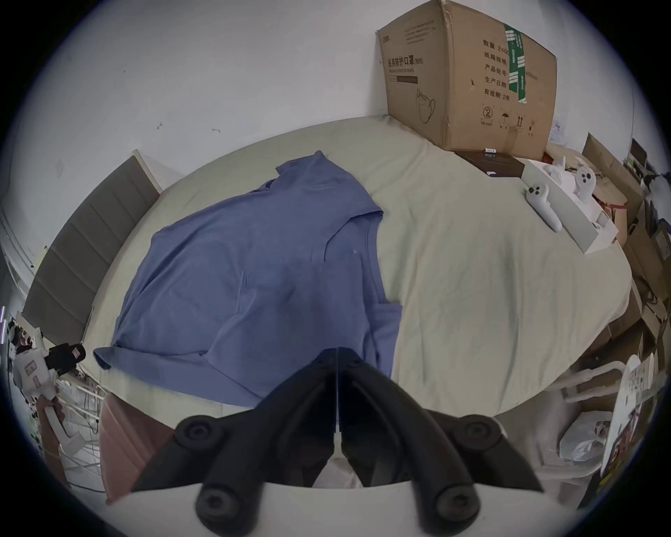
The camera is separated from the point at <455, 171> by 37.1cm.
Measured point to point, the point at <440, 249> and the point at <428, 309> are 9.5cm apart.
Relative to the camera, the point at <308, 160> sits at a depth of 50.2cm.
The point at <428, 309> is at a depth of 20.7cm.
